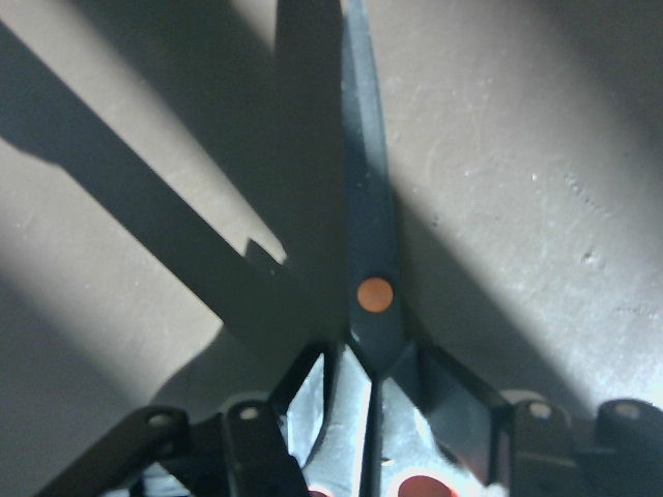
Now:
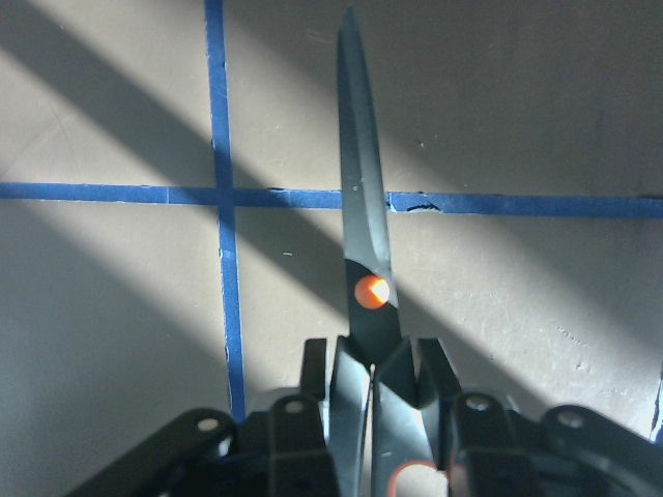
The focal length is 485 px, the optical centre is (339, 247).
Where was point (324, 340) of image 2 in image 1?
moved
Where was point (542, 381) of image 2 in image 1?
[518, 279]
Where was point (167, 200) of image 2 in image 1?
out of view
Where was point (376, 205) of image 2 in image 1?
moved
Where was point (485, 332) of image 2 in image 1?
[432, 170]
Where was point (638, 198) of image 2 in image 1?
out of view
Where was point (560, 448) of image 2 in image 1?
on the gripper
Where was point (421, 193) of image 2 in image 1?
out of view
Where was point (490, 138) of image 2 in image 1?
out of view
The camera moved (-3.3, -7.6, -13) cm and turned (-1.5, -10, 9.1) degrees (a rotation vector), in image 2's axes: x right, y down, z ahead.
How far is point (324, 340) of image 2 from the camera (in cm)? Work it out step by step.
Match in image 1: it moved, so can't triangulate
Estimated depth ≈ 15.4 cm
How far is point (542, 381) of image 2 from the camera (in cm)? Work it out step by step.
Match in image 1: (518, 279)
Lens distortion: small
With the camera's turn undone = (518, 279) rotated by (1.5, 10, -9.1) degrees = (624, 230)
Disparity in y = 230 - 381 = -151 px
Pixels from centre = 230 - 247 = -17 px
Depth = (focal length * move down - pixels from centre * move ahead) / disparity = (485 * (-7.6) - (-17) * (-13)) / (-151) = (-3686 - 221) / (-151) = -3907 / (-151) = 25.9 cm
